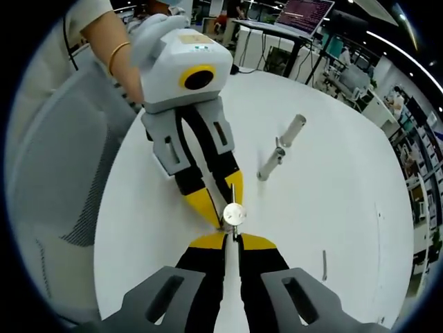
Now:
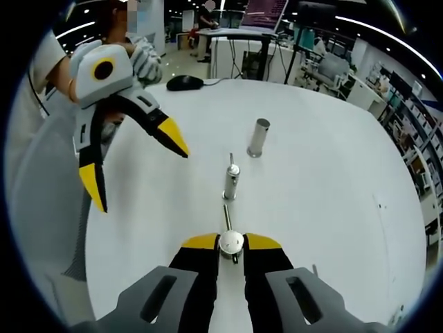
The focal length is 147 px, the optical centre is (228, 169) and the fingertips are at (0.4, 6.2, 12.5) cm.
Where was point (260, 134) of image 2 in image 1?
[296, 127]
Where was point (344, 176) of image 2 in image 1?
[354, 181]
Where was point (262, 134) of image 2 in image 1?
[298, 128]
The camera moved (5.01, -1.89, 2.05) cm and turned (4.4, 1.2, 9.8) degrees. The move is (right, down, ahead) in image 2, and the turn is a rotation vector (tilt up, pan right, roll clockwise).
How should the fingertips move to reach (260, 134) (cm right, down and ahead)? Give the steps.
In image 1: (296, 127)
Lens distortion: too large to triangulate
Depth ~ 19.8 cm
Right of the camera ~ 4.5 cm
Down from the camera ~ -5.0 cm
Offset = (right, down, depth) - fingertips = (4.5, -5.0, 19.8) - (0.4, 6.2, 12.5) = (4.1, -11.2, 7.3) cm
Between the fingers? no
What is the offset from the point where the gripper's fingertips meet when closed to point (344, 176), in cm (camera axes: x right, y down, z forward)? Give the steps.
In image 1: (354, 181)
Lens distortion: too large to triangulate
Depth ~ 23.2 cm
Right of the camera ~ 23.8 cm
Down from the camera ~ 1.4 cm
Offset = (right, down, depth) - fingertips = (23.8, 1.4, 23.2) - (0.4, 6.2, 12.5) = (23.4, -4.8, 10.7) cm
Between the fingers? no
